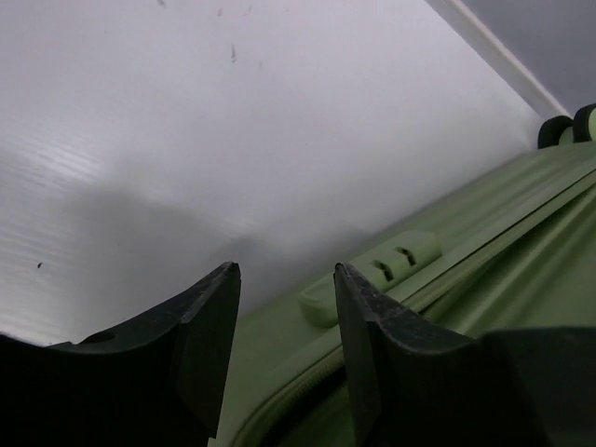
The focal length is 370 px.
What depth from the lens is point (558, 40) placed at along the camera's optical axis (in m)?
0.33

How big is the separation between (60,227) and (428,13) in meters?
0.32

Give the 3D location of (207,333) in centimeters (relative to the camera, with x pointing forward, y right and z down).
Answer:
(9.9, -2.5, 2.9)

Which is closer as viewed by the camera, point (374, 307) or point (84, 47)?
point (374, 307)

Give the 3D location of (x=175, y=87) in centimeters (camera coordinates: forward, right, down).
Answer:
(22.1, -7.6, -8.6)

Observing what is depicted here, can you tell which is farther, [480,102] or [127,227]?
[480,102]

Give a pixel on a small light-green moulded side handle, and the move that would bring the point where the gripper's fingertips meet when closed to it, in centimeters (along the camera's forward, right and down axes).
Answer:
[373, 272], offset (4.0, 4.4, 0.6)

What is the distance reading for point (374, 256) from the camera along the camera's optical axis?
0.20 m

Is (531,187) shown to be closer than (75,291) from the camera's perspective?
No

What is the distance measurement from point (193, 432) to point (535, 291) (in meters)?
0.22

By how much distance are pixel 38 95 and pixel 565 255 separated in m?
0.33

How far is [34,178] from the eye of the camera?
0.19 m

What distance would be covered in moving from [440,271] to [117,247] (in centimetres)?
18.4

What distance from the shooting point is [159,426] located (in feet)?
0.23

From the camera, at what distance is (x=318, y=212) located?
0.27 meters

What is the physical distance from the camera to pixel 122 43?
207 millimetres

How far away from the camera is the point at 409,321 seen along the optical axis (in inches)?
3.33

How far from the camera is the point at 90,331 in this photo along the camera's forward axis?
0.692 feet
